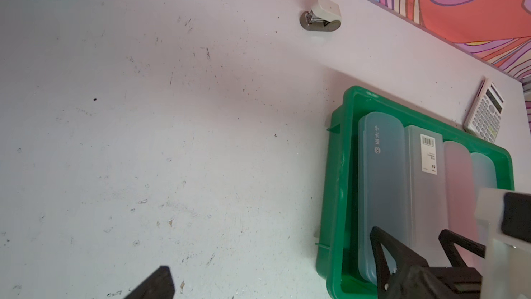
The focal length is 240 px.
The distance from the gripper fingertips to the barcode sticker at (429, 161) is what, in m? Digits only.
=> 0.364
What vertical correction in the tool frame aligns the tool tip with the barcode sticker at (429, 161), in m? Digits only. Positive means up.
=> -0.108
